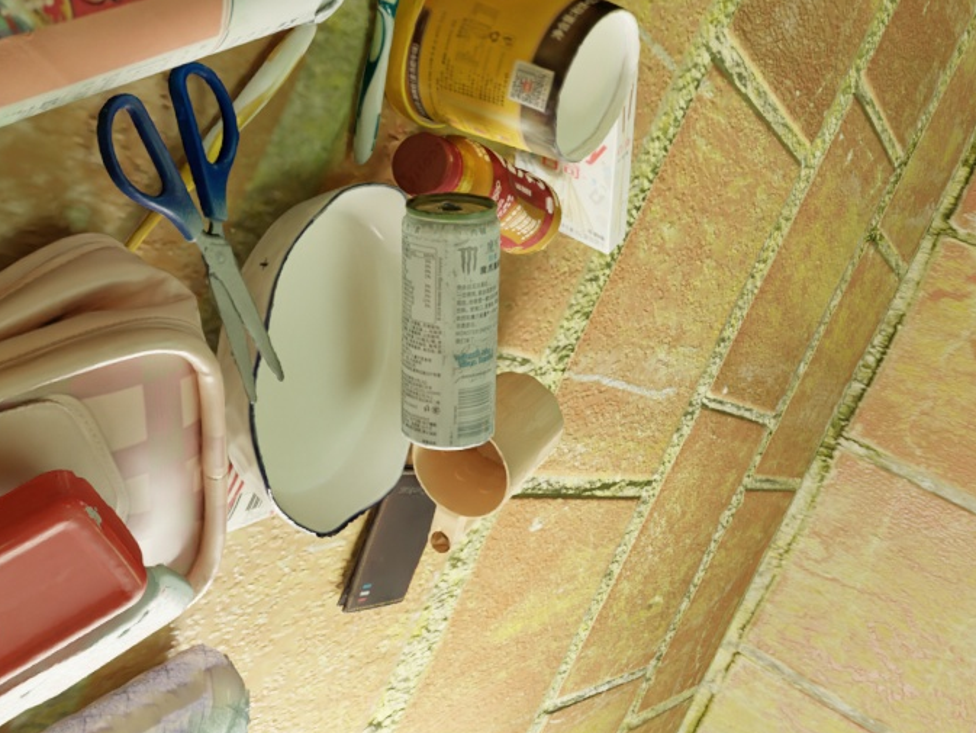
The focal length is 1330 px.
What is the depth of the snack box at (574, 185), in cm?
93.0
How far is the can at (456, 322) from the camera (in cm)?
79.1
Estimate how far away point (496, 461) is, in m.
1.008
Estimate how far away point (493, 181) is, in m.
0.847
